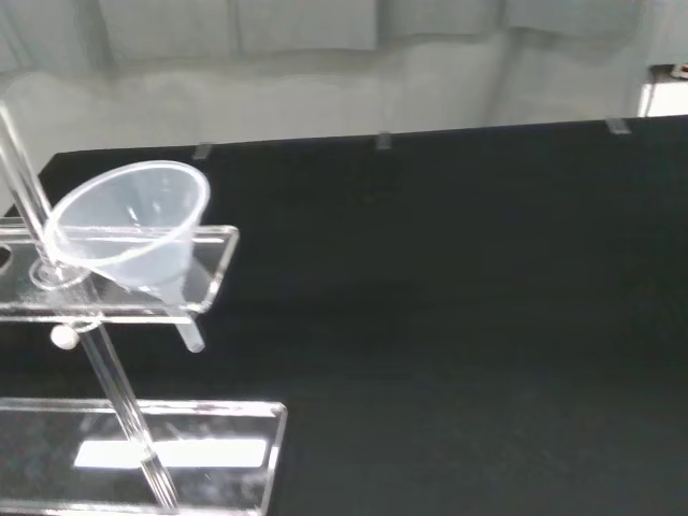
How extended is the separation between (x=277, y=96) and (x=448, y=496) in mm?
969

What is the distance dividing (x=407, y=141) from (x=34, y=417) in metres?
0.545

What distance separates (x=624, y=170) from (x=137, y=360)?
0.568 metres

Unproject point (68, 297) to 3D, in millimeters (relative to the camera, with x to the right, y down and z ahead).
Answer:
(-154, 21, 367)

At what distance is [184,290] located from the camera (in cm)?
36.0

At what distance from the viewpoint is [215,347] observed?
1.926ft

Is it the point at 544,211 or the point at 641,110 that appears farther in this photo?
the point at 641,110

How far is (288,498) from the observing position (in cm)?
46.2

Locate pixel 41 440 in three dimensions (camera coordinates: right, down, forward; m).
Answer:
(-0.240, 0.142, 0.520)

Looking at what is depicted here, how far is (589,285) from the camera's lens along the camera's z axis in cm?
61.2

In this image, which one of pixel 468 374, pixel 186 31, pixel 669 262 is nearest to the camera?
pixel 468 374

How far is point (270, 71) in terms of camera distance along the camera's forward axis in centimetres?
123.6

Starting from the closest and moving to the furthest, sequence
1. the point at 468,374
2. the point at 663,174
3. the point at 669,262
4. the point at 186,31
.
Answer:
the point at 468,374, the point at 669,262, the point at 663,174, the point at 186,31

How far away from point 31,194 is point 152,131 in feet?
3.405

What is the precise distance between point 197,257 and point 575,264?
401 mm

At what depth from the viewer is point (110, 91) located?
4.222 feet

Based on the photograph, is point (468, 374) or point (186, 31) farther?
point (186, 31)

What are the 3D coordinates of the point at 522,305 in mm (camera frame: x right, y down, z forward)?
(160, 43, 597)

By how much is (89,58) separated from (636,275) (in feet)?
3.435

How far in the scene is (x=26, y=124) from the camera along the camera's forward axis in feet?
4.402

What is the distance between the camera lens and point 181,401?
539 mm

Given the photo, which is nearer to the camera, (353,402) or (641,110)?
(353,402)

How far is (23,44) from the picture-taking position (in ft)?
4.013
